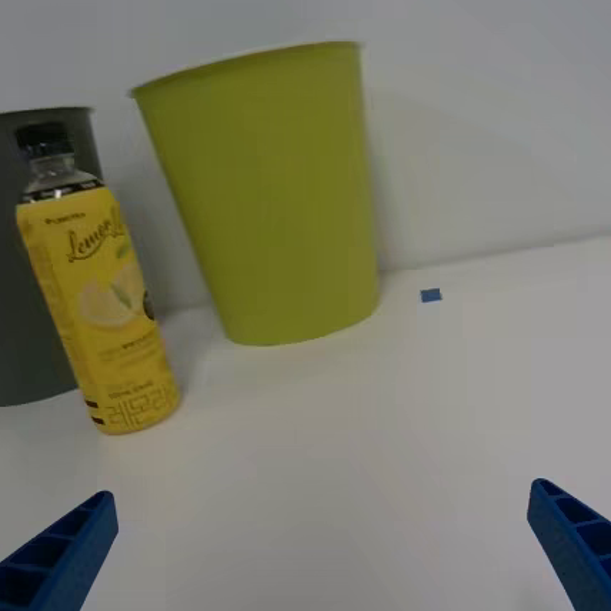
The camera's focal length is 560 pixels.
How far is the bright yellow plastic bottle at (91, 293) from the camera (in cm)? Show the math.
True size: about 6.2 cm
Edge pixels: (49, 309), (142, 276)
Apparent size = sqrt((142 - 49)^2 + (309 - 276)^2) = 99 px
Depth = focal length * true size / apparent size = 560 * 6.2 / 99 = 35.1 cm
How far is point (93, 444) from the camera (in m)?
0.385
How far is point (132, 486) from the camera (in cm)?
32.3
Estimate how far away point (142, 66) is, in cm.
56.6
